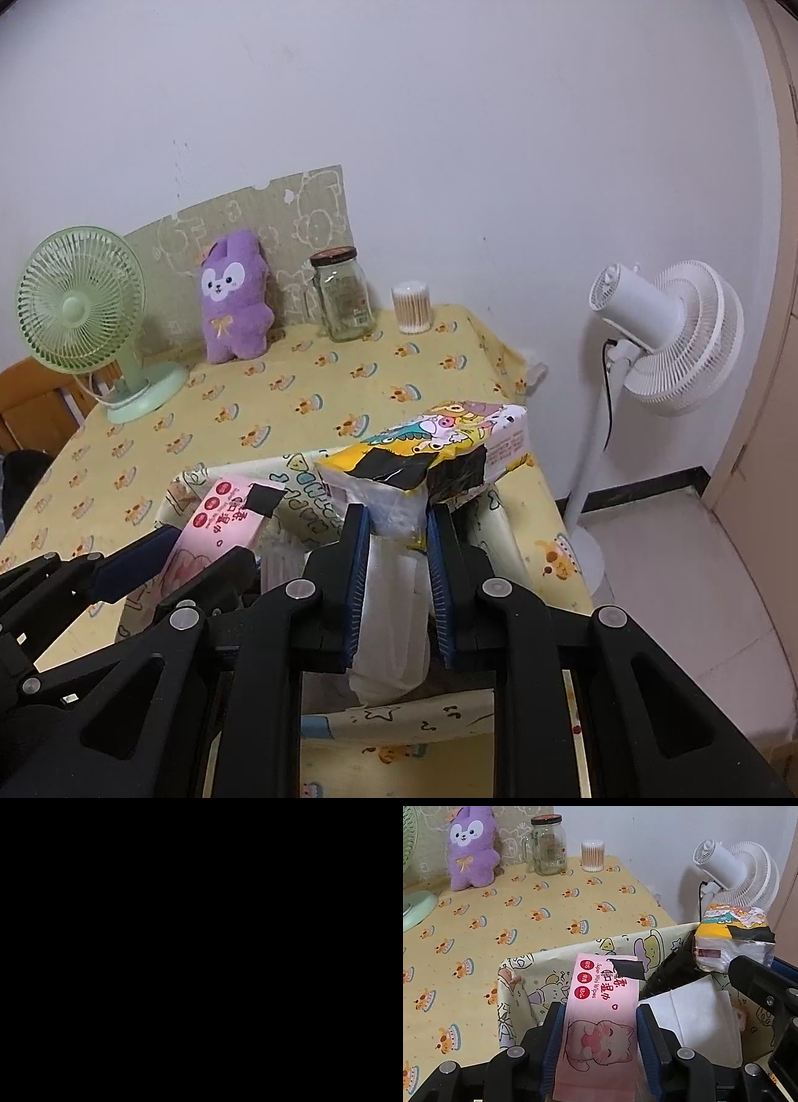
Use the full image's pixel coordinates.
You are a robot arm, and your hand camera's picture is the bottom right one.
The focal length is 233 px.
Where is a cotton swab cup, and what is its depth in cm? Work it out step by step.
Pixel: (592, 856)
Endpoints: (580, 856), (605, 856)
Apparent size = 605 - 580 = 25 px
Actual size ≈ 5.7 cm
Distance from the camera = focal length · actual size / apparent size = 233 · 5.7 / 25 = 53.1 cm
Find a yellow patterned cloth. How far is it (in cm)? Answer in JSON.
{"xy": [445, 931], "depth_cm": 36.5}
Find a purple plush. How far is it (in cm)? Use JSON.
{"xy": [471, 848], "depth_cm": 43.7}
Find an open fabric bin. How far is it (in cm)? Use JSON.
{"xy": [513, 984], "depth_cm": 16.7}
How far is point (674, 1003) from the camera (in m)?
0.15
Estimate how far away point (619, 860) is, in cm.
61.3
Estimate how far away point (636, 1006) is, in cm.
12.4
